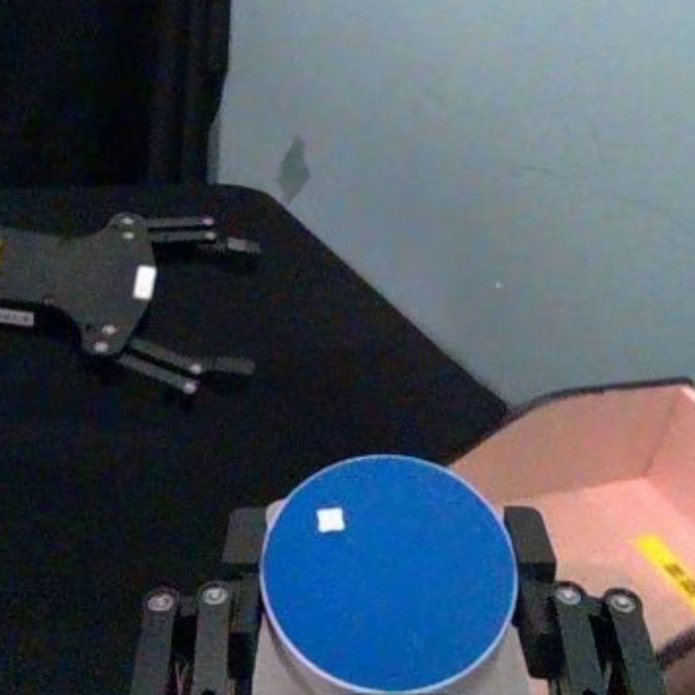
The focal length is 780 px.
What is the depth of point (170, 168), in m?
1.00
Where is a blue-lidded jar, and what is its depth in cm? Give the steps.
Position in the image: (390, 569)
Edge pixels: (260, 574), (516, 574)
Size in the image = 516 - 260 = 256 px
True size: about 4.5 cm
Distance = focal length * true size / size in the image = 780 * 4.5 / 256 = 13.7 cm
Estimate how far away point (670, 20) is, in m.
0.42
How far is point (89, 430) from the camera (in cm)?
47.6
